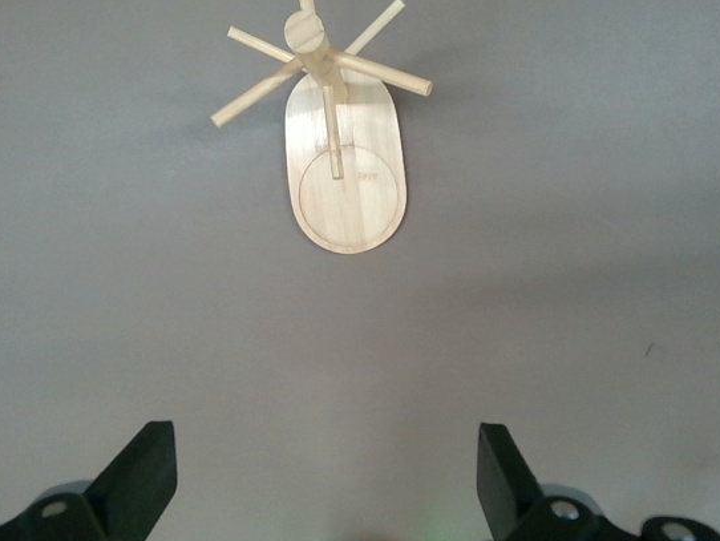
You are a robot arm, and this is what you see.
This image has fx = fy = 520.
Depth comparison of the surface at [542, 200] and the rack at [335, 134]: the farther is the surface at [542, 200].
Ranking the surface at [279, 89] and the surface at [375, 455] by depth, the farther comes out as the surface at [375, 455].
Relative to the camera, the surface at [549, 441] sits at a depth of 681 mm.
Relative to the surface at [710, 65], the surface at [239, 539] is further back by 144 mm.
The depth of the surface at [272, 196] is 624 mm.
The surface at [549, 441] lies at a distance from the surface at [710, 65] of about 495 mm.
